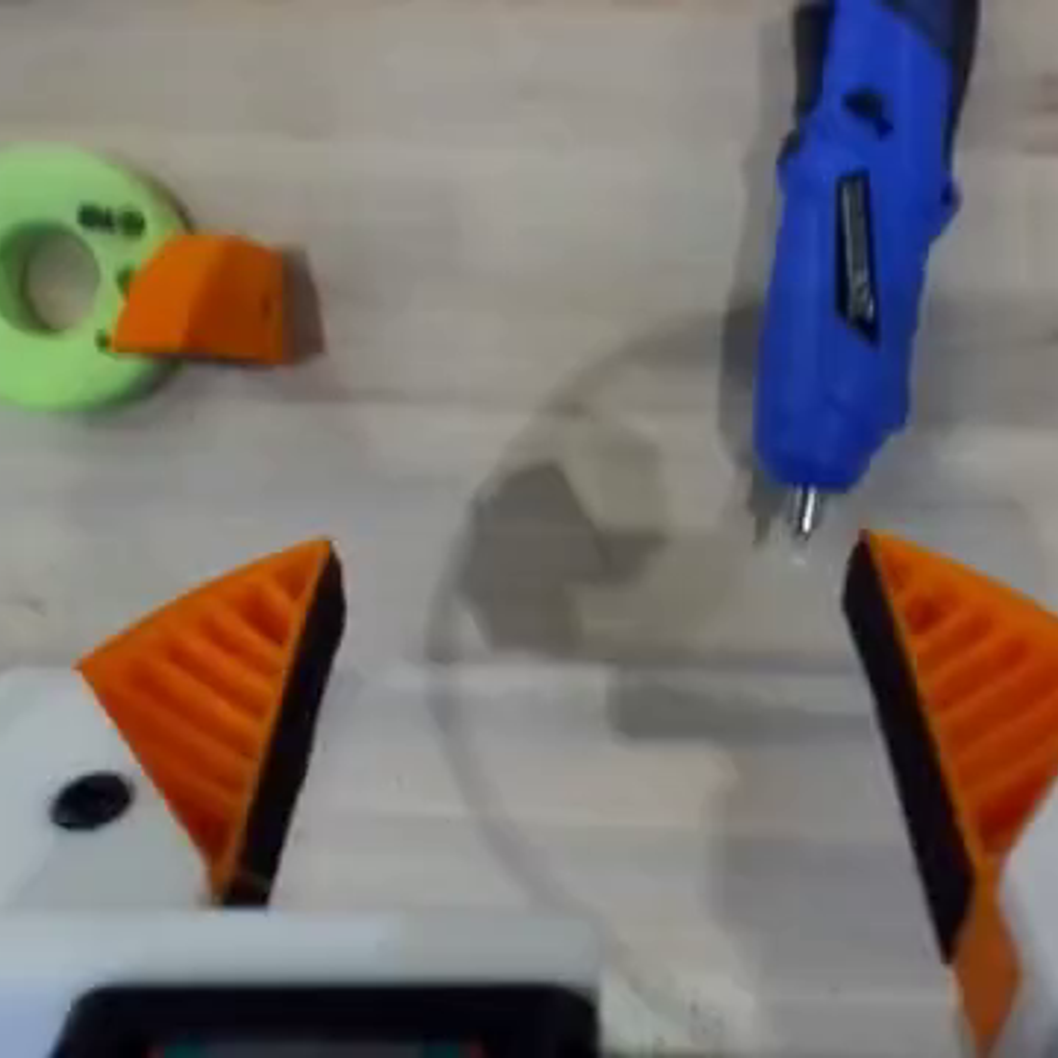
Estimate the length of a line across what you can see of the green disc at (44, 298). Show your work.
Actual size: about 8.5 cm
Edge pixels: (30, 407), (64, 148)
Apparent size = sqrt((64 - 30)^2 + (407 - 148)^2) = 261 px
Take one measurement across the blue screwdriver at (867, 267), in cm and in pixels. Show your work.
Actual size: about 4.3 cm
Edge pixels: (777, 258), (923, 274)
Apparent size = sqrt((923 - 777)^2 + (274 - 258)^2) = 147 px
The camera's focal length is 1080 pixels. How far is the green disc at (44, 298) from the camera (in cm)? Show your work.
Distance from the camera = focal length * actual size / apparent size = 1080 * 8.5 / 261 = 35.2 cm
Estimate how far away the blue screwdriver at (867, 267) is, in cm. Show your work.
Distance from the camera = focal length * actual size / apparent size = 1080 * 4.3 / 147 = 31.6 cm
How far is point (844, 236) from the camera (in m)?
0.313
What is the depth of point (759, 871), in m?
0.376
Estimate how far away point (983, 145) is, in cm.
35.0
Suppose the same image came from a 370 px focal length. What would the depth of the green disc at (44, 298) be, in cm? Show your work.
Distance from the camera = focal length * actual size / apparent size = 370 * 8.5 / 261 = 12.0 cm
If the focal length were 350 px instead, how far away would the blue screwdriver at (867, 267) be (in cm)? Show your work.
Distance from the camera = focal length * actual size / apparent size = 350 * 4.3 / 147 = 10.2 cm
